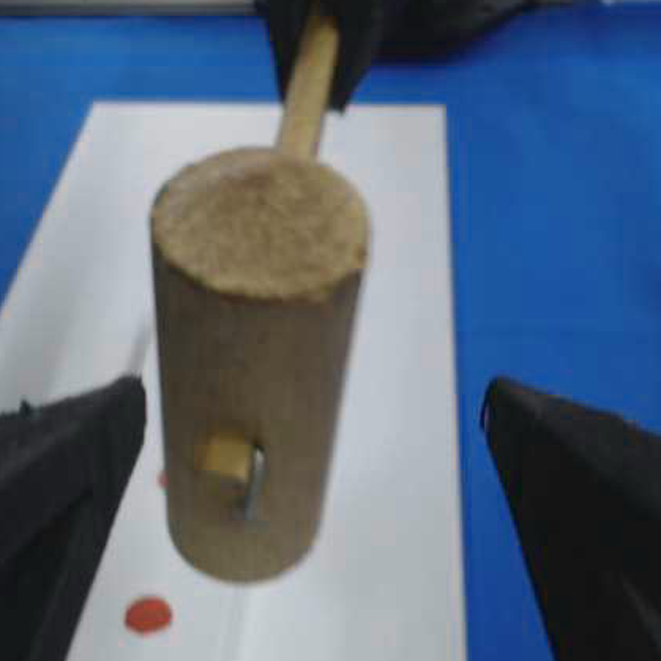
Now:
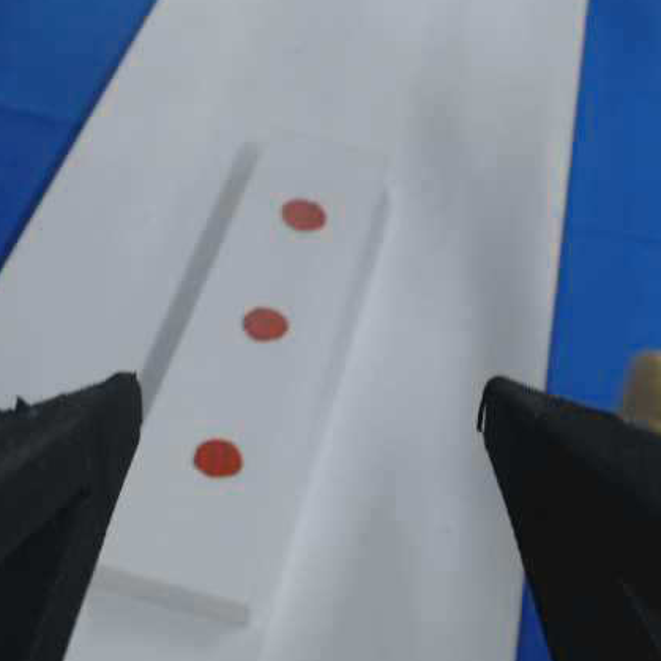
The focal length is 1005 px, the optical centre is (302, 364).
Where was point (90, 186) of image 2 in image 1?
[3, 380]
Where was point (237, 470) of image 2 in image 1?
[167, 620]
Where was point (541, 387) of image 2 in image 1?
[455, 486]
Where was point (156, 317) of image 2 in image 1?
hidden
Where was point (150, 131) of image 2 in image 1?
[55, 319]
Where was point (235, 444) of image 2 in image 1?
[163, 595]
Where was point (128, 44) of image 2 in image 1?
[27, 244]
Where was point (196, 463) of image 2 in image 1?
[127, 620]
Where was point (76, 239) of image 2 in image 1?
out of view
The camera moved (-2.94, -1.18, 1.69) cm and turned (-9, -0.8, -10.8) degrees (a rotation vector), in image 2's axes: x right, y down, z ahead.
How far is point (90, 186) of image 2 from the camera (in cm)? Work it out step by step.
In image 1: (3, 380)
Lens distortion: small
Without the rotation = (3, 380) rotated by (9, 0.8, 10.8) degrees = (31, 166)
Shift in x = 31 - 90 = -59 px
Pixels from centre = 31 - 302 = -271 px
Depth = (focal length × move right - pixels from centre × move ahead) / shift = (1005 × (-2.94) - (-271) × 1.69) / (-59) = (-2954.7 - (-457.99)) / (-59) = -2496.71 / (-59) = 42.3 cm
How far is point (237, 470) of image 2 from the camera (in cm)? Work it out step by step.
In image 1: (167, 620)
Lens distortion: small
Without the rotation = (167, 620) rotated by (9, 0.8, 10.8) degrees = (155, 430)
Shift in x = 155 - 237 = -82 px
Pixels from centre = 155 - 302 = -147 px
Depth = (focal length × move right - pixels from centre × move ahead) / shift = (1005 × (-2.94) - (-147) × 1.69) / (-82) = (-2954.7 - (-248.43)) / (-82) = -2706.27 / (-82) = 33.0 cm
